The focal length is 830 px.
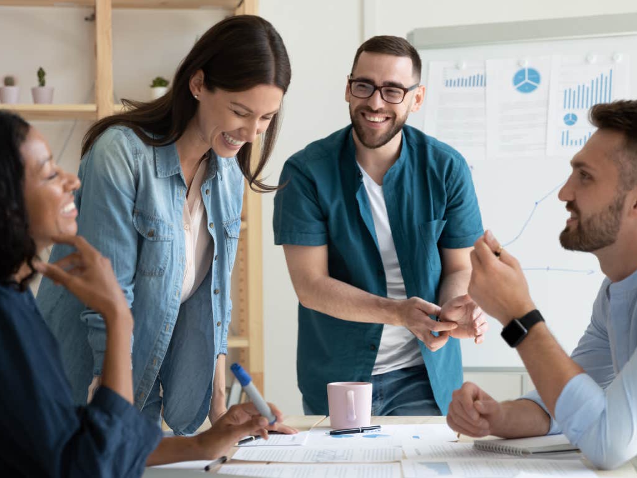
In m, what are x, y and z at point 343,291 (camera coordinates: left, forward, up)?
(-0.07, 2.19, -0.14)

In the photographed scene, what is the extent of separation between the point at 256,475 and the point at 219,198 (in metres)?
0.76

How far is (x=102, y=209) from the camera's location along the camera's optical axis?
167 cm

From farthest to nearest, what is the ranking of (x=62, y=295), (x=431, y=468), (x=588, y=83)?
(x=588, y=83), (x=62, y=295), (x=431, y=468)

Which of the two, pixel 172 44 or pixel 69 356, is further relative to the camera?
pixel 172 44

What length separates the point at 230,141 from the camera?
5.94 ft

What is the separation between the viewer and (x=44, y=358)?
99cm

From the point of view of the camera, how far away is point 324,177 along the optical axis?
7.69 feet

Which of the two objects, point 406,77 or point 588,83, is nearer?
point 406,77

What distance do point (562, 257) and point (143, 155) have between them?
1976 mm

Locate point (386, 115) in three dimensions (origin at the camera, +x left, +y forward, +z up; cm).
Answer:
(-18, 225, 34)

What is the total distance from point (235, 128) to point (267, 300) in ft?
6.83

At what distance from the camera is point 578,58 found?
3.18m

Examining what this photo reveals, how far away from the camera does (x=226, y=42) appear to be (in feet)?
5.71

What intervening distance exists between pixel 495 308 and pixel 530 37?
6.45 ft

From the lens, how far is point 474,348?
3236mm

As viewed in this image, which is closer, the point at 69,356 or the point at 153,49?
the point at 69,356

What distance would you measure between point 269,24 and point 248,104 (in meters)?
0.20

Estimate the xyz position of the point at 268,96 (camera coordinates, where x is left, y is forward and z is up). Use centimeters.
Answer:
(11, 177, 30)

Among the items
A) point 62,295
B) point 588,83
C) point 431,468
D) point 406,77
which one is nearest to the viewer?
point 431,468

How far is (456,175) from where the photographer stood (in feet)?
7.66

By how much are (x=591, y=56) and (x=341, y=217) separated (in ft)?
4.74

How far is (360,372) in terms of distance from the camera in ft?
7.32
